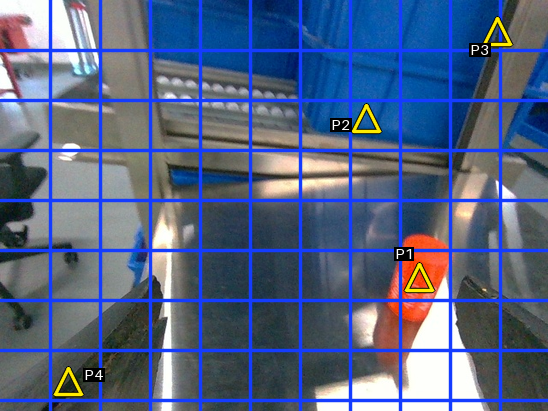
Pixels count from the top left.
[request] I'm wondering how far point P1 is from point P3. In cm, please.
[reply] roughly 48.7 cm
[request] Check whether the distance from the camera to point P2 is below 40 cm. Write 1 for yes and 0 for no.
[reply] 0
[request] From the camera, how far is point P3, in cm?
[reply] roughly 56.6 cm
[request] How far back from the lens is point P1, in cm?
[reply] roughly 33.7 cm
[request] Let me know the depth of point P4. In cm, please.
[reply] roughly 6.1 cm
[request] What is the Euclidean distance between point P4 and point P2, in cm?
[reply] roughly 70.9 cm
